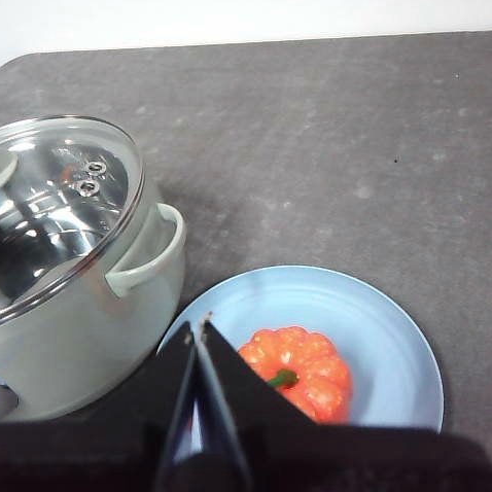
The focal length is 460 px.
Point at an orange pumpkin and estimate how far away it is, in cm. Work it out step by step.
Location: (296, 360)
Endpoints: (261, 329), (348, 403)
Size in pixels = sqrt((348 - 261)^2 + (403 - 329)^2) = 114 px
Physical size: about 7.0 cm
Depth = focal length * physical size / size in pixels = 460 * 7.0 / 114 = 28.2 cm
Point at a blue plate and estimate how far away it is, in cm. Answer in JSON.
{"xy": [384, 347], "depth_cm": 34.3}
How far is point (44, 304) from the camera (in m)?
0.28
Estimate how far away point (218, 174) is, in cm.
54.1
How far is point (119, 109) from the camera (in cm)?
70.9
